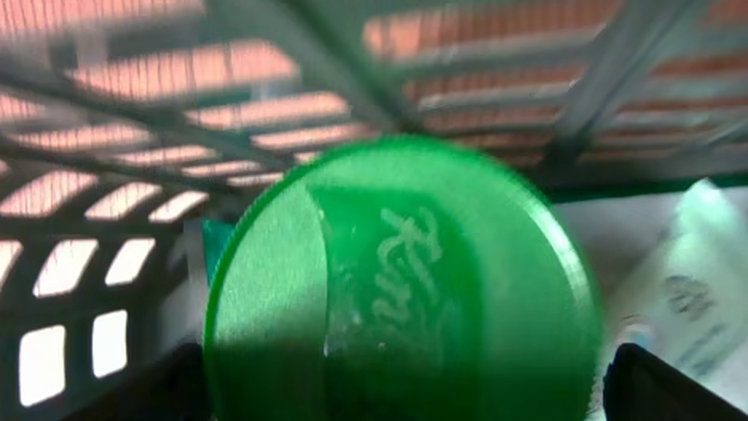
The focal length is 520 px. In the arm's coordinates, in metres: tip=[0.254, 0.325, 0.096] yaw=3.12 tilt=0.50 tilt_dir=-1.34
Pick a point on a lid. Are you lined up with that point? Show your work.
Lid: at (404, 329)
Going straight down, the gripper lands at: (400, 371)
Offset right in the image ≈ 0.002 m
Offset up in the image ≈ 0.011 m
Image right, in the arm's axes = (cos(yaw), sin(yaw)) = (cos(3.12), sin(3.12)) = (-1.000, 0.022)
Image up, in the arm's axes = (-sin(yaw), cos(yaw)) = (-0.022, -1.000)
Move = offset right × image right + offset up × image up = 0.002 × (-1.000, 0.022) + 0.011 × (-0.022, -1.000) = (-0.002, -0.011) m
Target = tip + move = (0.254, 0.325) + (-0.002, -0.011) = (0.252, 0.314) m
Distance to move = √((-0.002)² + (-0.011)²) = 0.011 m
Lined up (within 0.02 m)? 0.011 < 0.02, so yes
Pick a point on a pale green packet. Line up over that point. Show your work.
Pale green packet: at (715, 305)
Going straight down, the gripper lands at: (400, 371)
Offset right in the image ≈ 0.076 m
Offset up in the image ≈ 0.005 m
Image right, in the arm's axes = (cos(yaw), sin(yaw)) = (cos(3.12), sin(3.12)) = (-1.000, 0.022)
Image up, in the arm's axes = (-sin(yaw), cos(yaw)) = (-0.022, -1.000)
Move = offset right × image right + offset up × image up = 0.076 × (-1.000, 0.022) + 0.005 × (-0.022, -1.000) = (-0.076, -0.003) m
Target = tip + move = (0.254, 0.325) + (-0.076, -0.003) = (0.178, 0.322) m
Distance to move = √((-0.076)² + (-0.003)²) = 0.076 m
Already lined up (within 0.02 m)? 0.076 ≥ 0.02, so no
